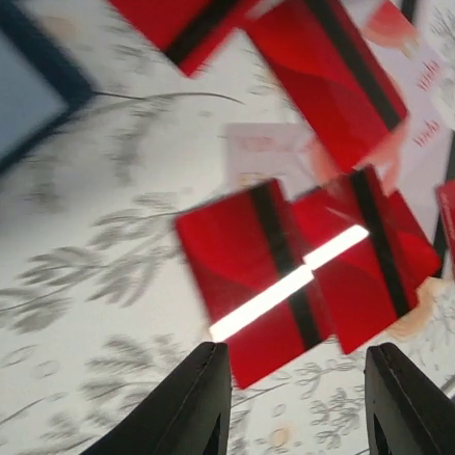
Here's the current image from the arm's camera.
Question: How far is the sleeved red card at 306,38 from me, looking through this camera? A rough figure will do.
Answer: 22 centimetres

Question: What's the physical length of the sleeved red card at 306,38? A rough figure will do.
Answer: 8 centimetres

